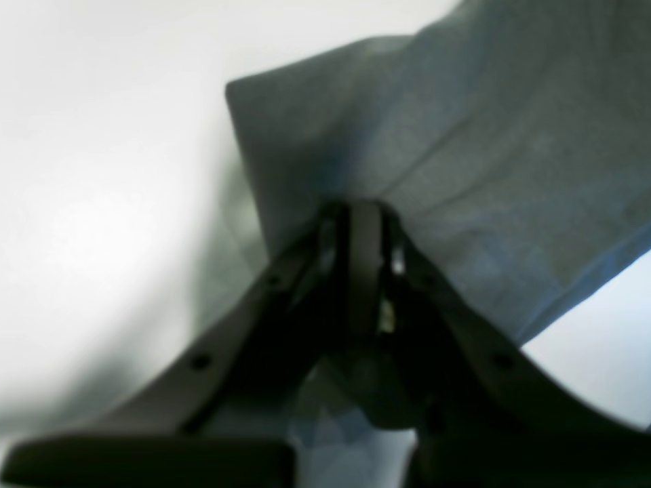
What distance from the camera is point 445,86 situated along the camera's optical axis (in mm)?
127

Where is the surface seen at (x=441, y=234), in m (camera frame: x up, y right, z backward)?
(0.004, 0.045, -0.138)

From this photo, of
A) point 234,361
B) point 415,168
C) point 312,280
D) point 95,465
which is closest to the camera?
point 95,465

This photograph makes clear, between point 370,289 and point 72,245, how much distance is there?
84 millimetres

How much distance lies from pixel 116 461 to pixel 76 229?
3.37 inches

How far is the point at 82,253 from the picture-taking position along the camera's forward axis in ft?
0.36

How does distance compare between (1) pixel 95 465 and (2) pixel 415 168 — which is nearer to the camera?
(1) pixel 95 465

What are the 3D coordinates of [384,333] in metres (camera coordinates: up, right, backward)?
(-0.025, 0.017, -0.101)

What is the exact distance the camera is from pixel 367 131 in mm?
121

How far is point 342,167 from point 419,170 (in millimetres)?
29

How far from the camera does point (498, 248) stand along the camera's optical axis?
0.15 m

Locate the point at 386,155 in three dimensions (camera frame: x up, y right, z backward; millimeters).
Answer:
(30, 21, -125)

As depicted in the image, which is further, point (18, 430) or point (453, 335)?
point (18, 430)

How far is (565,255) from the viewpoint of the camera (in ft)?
0.53

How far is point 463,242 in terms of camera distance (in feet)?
0.46

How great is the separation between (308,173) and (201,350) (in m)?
0.07

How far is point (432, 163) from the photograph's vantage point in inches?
5.16

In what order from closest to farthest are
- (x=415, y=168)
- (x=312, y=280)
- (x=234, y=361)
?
1. (x=234, y=361)
2. (x=312, y=280)
3. (x=415, y=168)

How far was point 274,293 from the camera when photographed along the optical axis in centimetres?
8.5

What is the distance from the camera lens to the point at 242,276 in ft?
0.41

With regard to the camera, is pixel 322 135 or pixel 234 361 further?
pixel 322 135

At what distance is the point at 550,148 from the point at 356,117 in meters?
0.09
